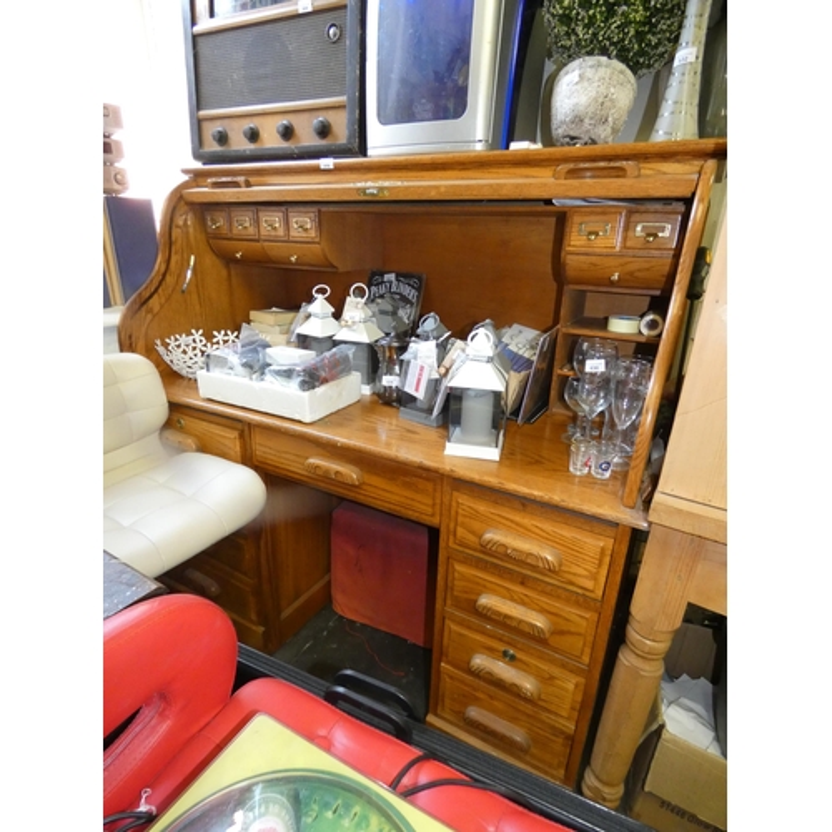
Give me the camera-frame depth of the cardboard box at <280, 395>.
119.5 centimetres
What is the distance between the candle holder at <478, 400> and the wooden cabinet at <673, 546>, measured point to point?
42.4 centimetres
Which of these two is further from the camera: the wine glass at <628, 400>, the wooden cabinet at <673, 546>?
The wine glass
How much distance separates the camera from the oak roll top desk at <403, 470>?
108.2 centimetres
